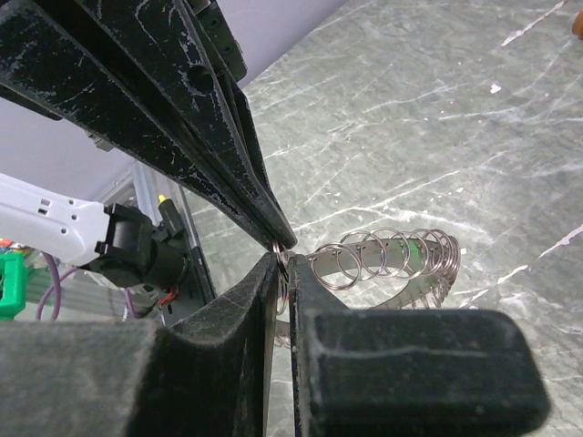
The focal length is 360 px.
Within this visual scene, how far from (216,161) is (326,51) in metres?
0.53

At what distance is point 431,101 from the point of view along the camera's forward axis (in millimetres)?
452

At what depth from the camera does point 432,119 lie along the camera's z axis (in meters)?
0.44

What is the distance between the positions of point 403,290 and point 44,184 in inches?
26.68

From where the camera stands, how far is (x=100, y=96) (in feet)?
0.33

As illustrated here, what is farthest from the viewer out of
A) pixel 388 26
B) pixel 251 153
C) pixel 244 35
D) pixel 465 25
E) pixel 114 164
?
pixel 114 164

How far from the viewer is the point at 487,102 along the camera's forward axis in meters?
0.42

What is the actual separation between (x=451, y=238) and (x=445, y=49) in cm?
26.9

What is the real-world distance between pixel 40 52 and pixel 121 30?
0.02m

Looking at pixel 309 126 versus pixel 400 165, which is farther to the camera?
pixel 309 126

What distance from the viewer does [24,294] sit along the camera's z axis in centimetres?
69.5

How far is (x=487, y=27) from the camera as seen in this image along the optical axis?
0.46 meters

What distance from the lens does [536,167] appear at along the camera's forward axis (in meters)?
0.36

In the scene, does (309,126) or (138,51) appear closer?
(138,51)

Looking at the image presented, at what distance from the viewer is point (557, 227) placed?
1.096 feet

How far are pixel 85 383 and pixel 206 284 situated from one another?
0.49 metres

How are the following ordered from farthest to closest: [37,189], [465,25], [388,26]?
[388,26] → [465,25] → [37,189]

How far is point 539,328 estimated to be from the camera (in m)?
0.31

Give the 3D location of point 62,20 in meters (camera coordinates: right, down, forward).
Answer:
(-0.057, -0.047, 0.085)

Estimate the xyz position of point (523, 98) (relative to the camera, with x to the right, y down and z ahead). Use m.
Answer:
(0.253, -0.132, 0.399)

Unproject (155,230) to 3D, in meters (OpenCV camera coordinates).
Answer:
(-0.231, 0.024, 0.576)

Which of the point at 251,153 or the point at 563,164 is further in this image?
the point at 563,164

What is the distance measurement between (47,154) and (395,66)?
0.61 m
